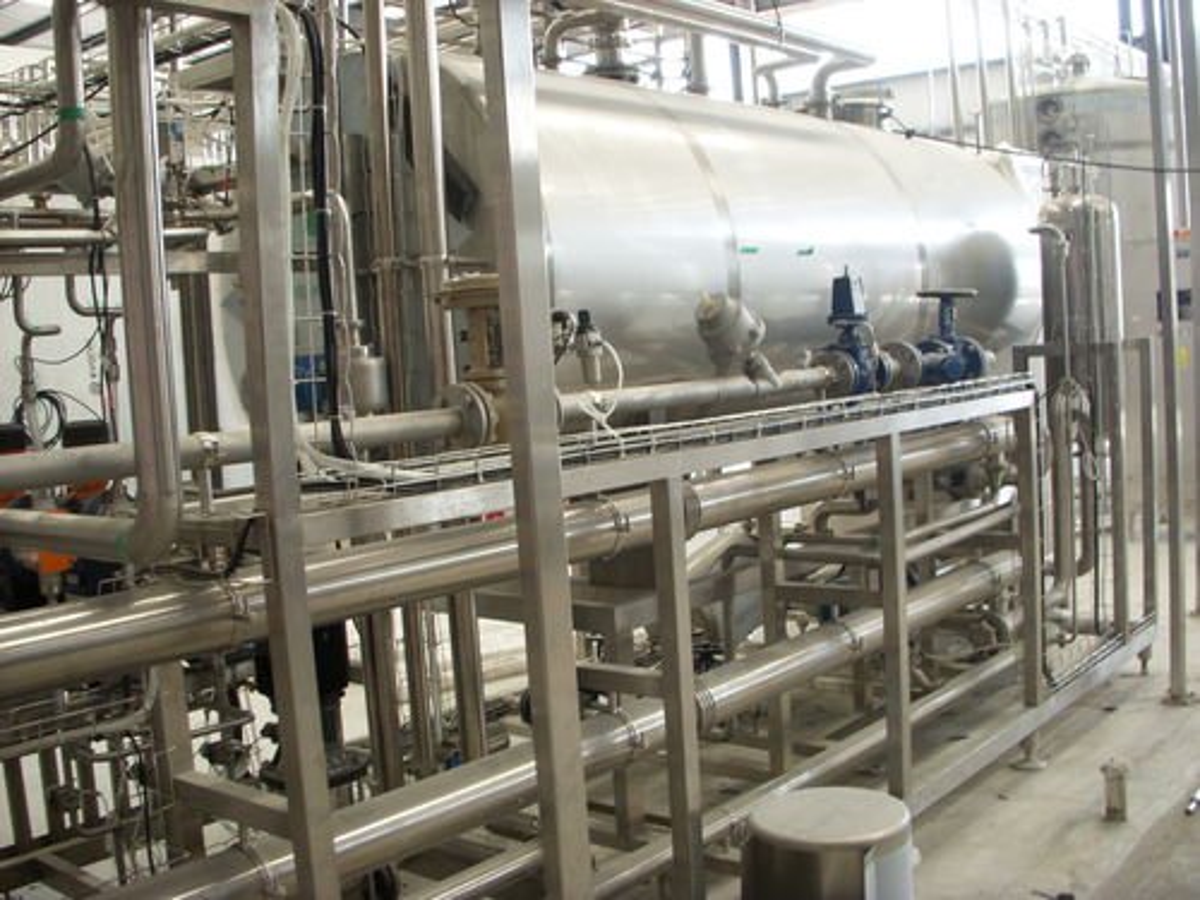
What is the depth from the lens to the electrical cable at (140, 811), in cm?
250.1
